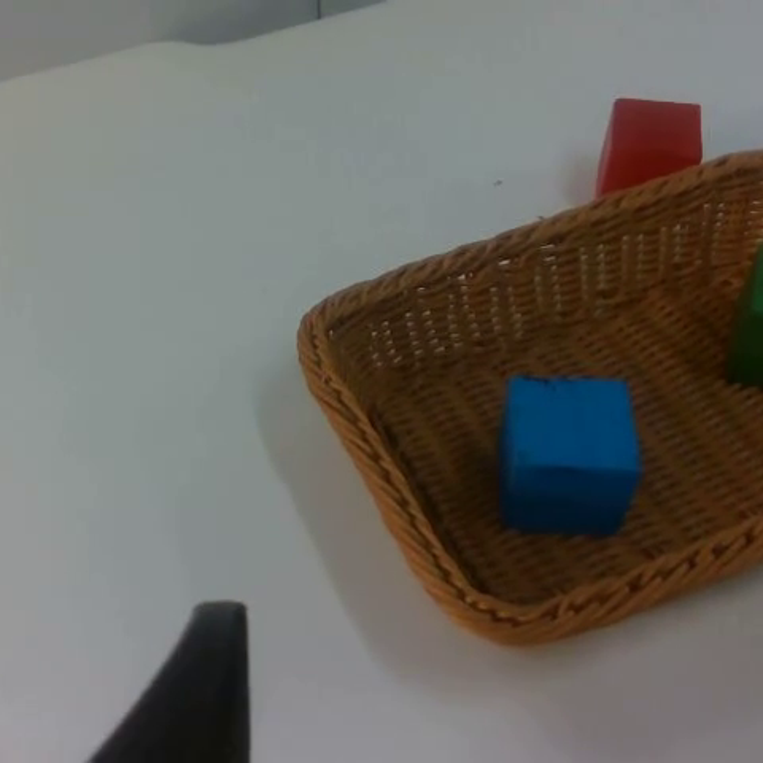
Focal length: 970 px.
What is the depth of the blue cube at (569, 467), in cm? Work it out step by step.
Physical span ~ 7.0 cm
Endpoints: (568, 534), (572, 376)
Span in the image = sqrt((572 - 568)**2 + (534 - 376)**2) = 158 px
Depth = focal length * physical span / span in the image = 970 * 7.0 / 158 = 43.0 cm
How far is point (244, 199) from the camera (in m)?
0.619
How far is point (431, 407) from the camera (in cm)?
48.8
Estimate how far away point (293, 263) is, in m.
0.578
